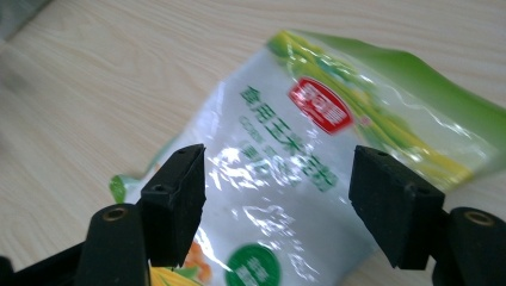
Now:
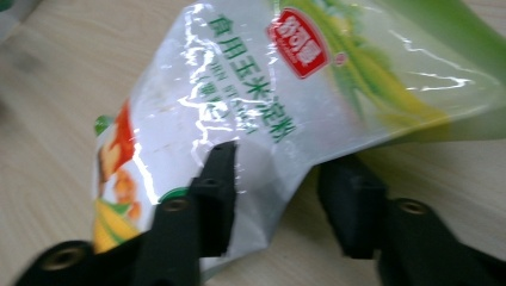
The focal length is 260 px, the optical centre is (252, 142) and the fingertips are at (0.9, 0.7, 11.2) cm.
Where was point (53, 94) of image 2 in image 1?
[41, 120]
